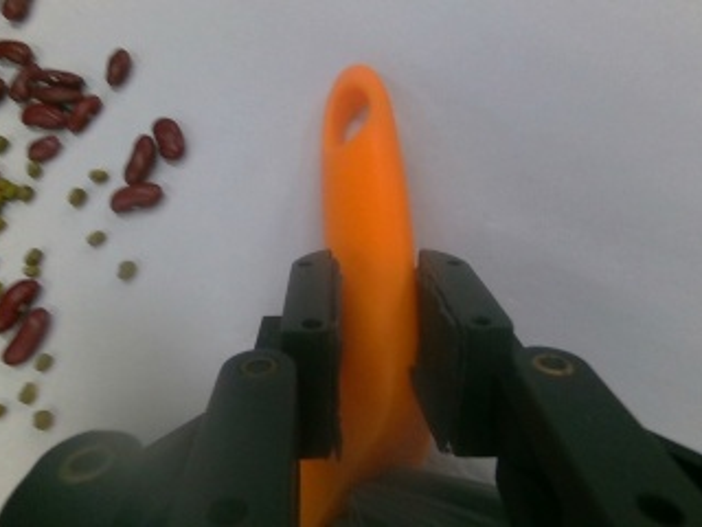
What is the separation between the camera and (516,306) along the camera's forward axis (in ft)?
0.433

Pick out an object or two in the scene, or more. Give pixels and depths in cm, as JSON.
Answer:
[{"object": "orange handle", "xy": [369, 209], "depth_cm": 10.1}]

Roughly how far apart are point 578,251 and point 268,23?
12.6 centimetres

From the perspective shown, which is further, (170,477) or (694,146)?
(694,146)

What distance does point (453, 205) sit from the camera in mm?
141

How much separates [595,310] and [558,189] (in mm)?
36

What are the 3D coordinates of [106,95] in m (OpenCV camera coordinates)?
(-0.084, -0.057, 0.159)

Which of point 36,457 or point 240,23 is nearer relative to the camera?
point 36,457

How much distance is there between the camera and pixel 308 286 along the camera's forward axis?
0.086 metres

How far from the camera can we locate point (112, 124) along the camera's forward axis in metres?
0.155

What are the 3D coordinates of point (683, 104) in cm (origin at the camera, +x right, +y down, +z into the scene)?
(10.0, -4.8, 14.7)

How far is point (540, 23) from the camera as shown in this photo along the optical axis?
0.158m

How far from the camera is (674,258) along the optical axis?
134 millimetres

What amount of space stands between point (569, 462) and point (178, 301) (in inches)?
4.38

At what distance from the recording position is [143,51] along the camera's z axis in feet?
0.537

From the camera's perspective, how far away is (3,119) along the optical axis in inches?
6.22

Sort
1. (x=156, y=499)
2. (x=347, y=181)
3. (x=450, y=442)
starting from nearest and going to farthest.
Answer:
(x=156, y=499) < (x=450, y=442) < (x=347, y=181)

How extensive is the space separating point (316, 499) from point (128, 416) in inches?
2.64
